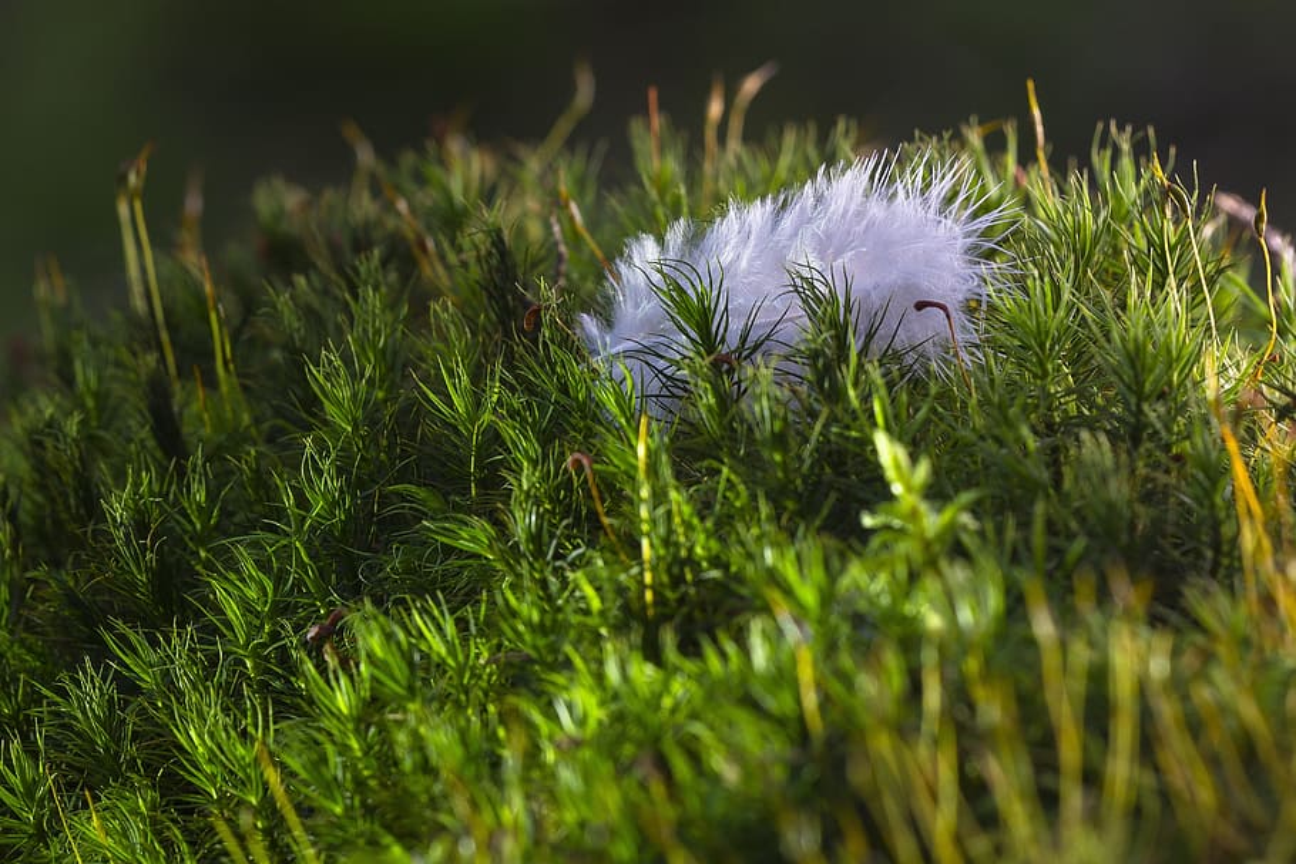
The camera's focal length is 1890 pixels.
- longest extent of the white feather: 0.050 meters
